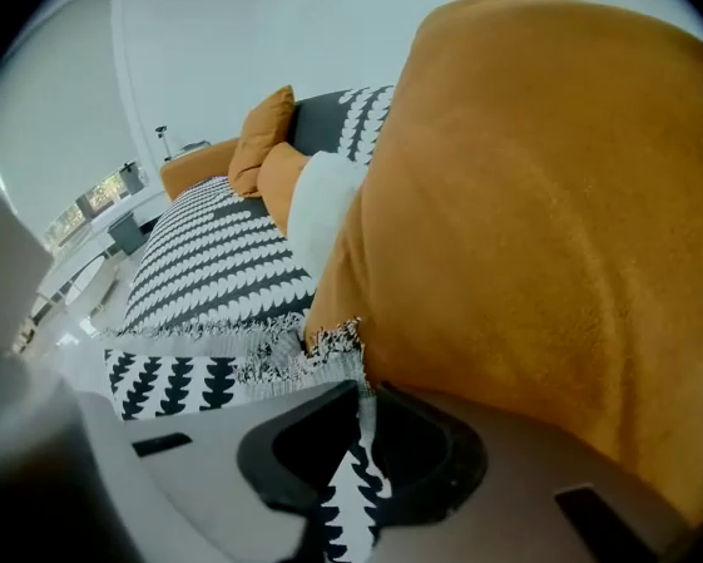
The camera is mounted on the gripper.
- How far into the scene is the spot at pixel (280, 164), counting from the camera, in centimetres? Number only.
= 38.7
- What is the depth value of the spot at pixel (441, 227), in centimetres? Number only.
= 7.4
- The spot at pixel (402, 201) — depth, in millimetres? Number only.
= 92
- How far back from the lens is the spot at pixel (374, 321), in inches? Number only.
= 4.4
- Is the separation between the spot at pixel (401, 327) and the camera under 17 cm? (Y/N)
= Y.
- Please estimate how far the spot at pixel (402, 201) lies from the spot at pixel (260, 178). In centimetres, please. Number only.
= 55.1
